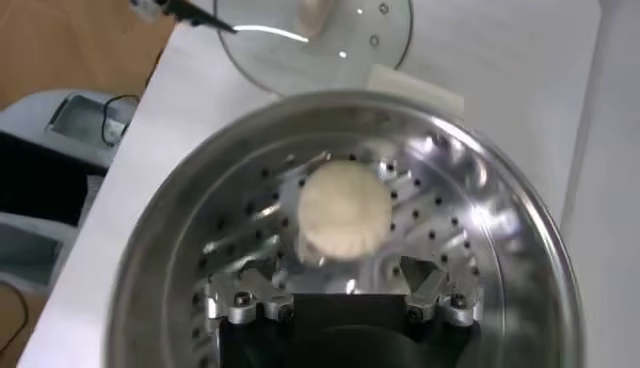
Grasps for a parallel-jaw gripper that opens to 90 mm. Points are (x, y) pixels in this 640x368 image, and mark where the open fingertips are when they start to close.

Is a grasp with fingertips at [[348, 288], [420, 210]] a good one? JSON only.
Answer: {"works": false, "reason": "slips"}

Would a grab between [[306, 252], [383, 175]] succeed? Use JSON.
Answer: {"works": true}

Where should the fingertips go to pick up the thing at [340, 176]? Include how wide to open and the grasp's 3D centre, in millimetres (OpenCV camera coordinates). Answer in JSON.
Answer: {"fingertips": [[320, 161], [367, 262]], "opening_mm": 90, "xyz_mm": [16, 21, 267]}

